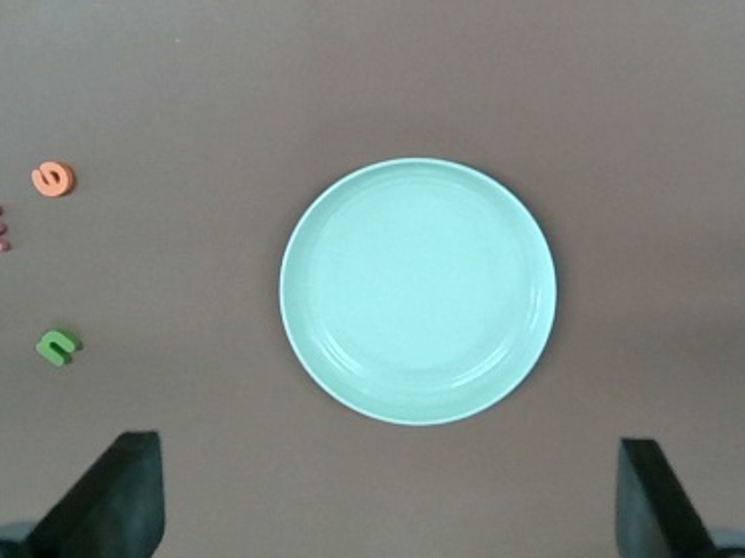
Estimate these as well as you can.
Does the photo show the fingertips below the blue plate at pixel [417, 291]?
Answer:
Yes
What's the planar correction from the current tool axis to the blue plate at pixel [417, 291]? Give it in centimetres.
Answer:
Left by 0.8 cm and down by 7.6 cm
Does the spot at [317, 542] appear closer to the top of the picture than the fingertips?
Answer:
No
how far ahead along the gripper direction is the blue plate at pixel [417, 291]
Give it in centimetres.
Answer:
About 40.8 cm
